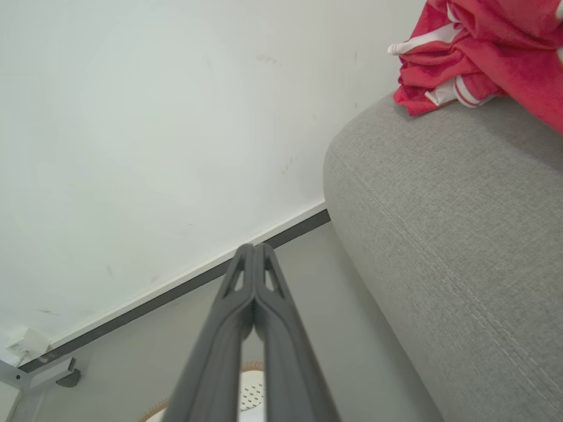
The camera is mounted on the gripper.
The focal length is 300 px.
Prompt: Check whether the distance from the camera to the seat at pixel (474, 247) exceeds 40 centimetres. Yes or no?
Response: No

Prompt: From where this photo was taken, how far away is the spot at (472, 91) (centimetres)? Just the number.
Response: 28

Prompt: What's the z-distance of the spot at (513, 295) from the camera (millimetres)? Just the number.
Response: 181

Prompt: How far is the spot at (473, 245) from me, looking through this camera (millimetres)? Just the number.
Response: 215

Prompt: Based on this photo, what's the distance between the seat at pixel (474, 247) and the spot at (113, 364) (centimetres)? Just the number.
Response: 95

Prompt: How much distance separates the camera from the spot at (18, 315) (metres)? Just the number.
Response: 0.80

